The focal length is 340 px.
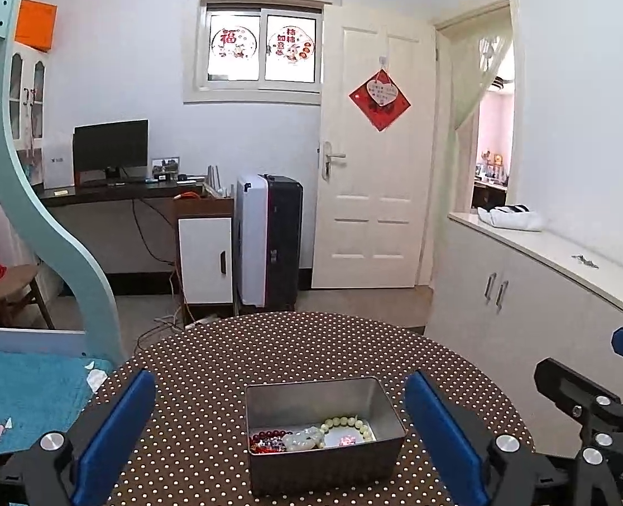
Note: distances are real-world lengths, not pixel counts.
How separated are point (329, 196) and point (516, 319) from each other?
1518 millimetres

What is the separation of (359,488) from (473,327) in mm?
1141

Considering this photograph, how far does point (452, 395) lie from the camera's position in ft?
1.389

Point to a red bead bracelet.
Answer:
(266,440)

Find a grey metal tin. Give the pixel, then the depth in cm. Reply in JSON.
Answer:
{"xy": [325, 468], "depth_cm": 26.0}

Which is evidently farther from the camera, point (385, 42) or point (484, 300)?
point (385, 42)

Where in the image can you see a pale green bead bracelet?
(349, 423)

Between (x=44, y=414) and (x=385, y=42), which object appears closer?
(x=44, y=414)

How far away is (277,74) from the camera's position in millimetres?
2180

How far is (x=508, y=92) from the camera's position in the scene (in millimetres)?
3963

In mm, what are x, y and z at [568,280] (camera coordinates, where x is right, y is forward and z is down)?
(768, 806, 63)

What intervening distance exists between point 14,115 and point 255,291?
1867 mm

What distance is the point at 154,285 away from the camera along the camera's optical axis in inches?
88.06

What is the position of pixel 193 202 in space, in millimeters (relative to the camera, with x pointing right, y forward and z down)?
(-565, 1578, -251)

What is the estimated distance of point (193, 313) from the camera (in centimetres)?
178.5

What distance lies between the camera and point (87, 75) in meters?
1.683

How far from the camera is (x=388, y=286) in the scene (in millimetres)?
2586

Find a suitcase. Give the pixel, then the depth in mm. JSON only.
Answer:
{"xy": [269, 242], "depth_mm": 1895}

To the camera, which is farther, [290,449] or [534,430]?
[534,430]

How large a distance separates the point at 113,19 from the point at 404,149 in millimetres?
2212

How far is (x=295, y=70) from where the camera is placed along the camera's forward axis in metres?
2.192
